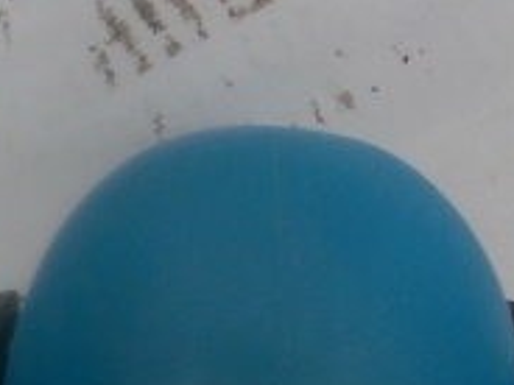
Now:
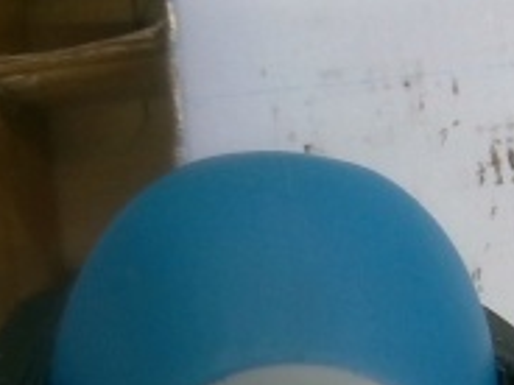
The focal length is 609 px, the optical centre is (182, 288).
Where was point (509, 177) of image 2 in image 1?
[158, 48]
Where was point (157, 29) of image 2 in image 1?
out of view
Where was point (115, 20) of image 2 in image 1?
out of view
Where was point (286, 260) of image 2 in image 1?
moved
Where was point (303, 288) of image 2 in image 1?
moved
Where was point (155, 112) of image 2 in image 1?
out of view
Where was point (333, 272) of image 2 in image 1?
moved
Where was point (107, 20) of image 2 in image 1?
out of view
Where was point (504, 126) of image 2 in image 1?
out of view
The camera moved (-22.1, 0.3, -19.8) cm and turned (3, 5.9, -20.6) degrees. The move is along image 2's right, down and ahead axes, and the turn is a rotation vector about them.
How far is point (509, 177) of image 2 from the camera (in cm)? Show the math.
In image 1: (158, 48)
Lens distortion: small
Without the rotation = (158, 48) rotated by (-3, -5.9, 20.6) degrees = (176, 79)
Disparity in x = 176 - 509 = -333 px
Pixels from centre = 176 - 182 = -6 px
Depth = (focal length * move right - pixels from centre * move ahead) / disparity = (609 * (-22.1) - (-6) * (-19.8)) / (-333) = (-13458.9 - 118.8) / (-333) = -13577.7 / (-333) = 40.8 cm
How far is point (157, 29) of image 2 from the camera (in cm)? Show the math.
In image 1: out of view, so can't triangulate
Depth by eye ≈ 23.8 cm
